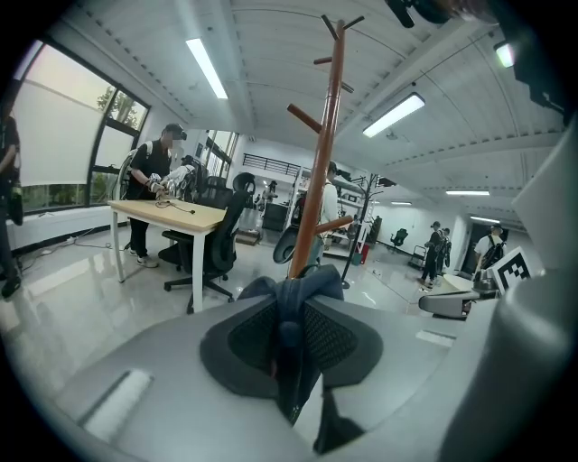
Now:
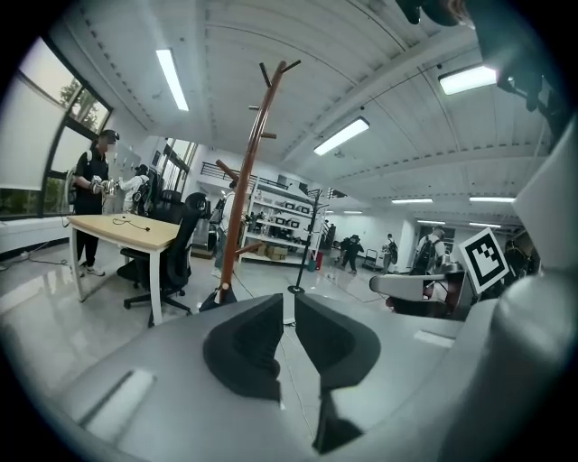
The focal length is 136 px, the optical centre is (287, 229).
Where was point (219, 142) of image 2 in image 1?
[260, 131]
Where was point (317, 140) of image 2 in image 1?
[365, 121]
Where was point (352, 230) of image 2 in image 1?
[400, 223]
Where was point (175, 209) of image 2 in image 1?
[220, 197]
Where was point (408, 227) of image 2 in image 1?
[460, 224]
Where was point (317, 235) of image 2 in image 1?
[365, 226]
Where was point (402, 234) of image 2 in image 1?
[453, 231]
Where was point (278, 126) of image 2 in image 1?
[322, 108]
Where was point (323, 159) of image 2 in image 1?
[373, 142]
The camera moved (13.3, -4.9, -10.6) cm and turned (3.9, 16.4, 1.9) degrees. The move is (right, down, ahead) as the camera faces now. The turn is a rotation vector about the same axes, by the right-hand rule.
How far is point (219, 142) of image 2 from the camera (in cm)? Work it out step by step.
Same point in image 1: (260, 131)
Lens distortion: too large to triangulate
Estimated depth ≈ 292.2 cm
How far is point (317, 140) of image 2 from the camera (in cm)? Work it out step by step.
Same point in image 1: (365, 121)
Lens distortion: too large to triangulate
Estimated depth ≈ 245.2 cm
